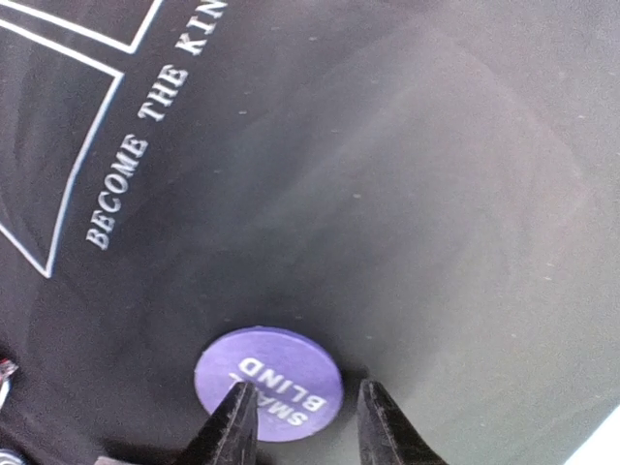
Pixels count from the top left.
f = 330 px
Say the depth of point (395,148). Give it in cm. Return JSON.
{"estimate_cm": 7.9}

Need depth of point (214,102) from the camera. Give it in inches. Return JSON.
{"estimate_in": 3.0}

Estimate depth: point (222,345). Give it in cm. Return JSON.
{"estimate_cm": 9.0}

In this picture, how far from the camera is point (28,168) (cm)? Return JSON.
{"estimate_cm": 8.1}

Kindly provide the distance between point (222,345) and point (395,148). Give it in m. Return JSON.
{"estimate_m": 0.073}

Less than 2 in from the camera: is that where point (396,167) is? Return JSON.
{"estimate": false}

